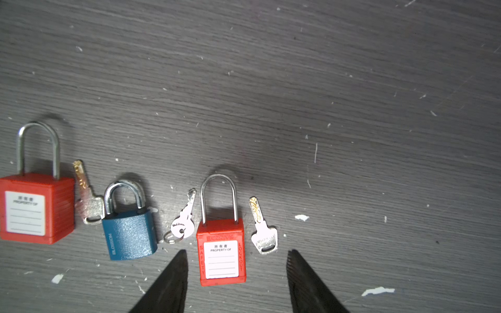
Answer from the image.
1. If a cover slid in from the right edge of the image, would the blue padlock near (129, 227) be hidden before or after the shackle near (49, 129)?
Before.
2. Suppose the frame gets spun around a half turn. Would the blue padlock near (129, 227) then be to the right or left of the boxy red padlock near (37, 197)?
Left.
3. If fog creeps into the image from the bottom edge, which of the boxy red padlock near (37, 197) or the shackle is swallowed first?
The boxy red padlock.
